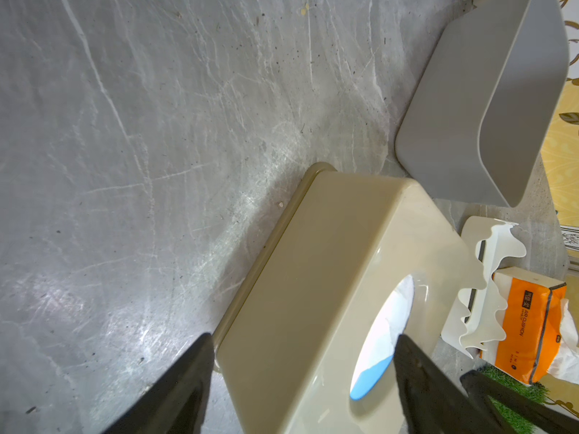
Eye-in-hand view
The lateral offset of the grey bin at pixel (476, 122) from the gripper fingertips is 14.5 centimeters to the right.
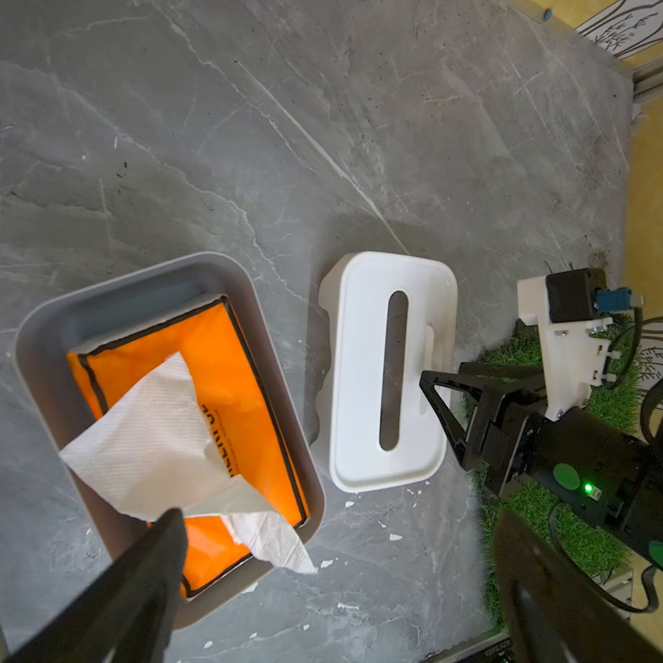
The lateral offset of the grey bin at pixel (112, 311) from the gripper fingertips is 15.9 centimeters to the left.
